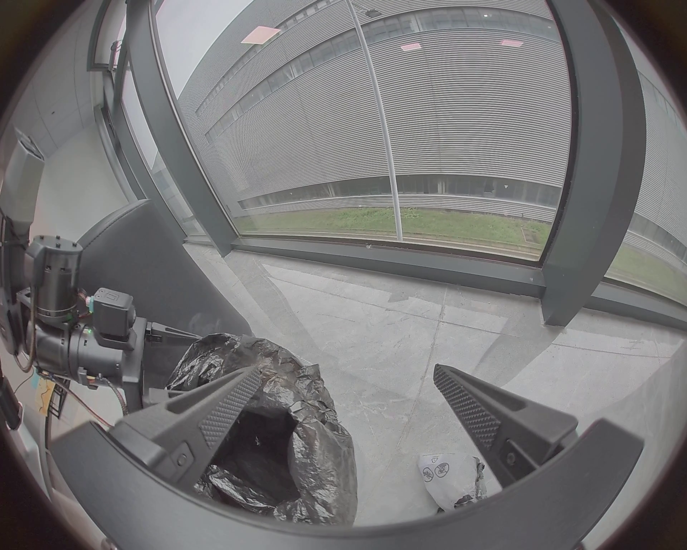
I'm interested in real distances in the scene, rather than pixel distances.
The spot at pixel <480, 281> and the spot at pixel <367, 442> sit about 0.444 m from each other.
In camera coordinates, the spot at pixel <453, 261> has a depth of 0.461 m.
Looking through the camera, the spot at pixel <444, 384> is about 0.081 m away.
Going straight from the spot at pixel <304, 355> to the spot at pixel <457, 352> covers 0.348 m.
The z-distance from the camera to the spot at pixel <480, 281> is 0.412 m.
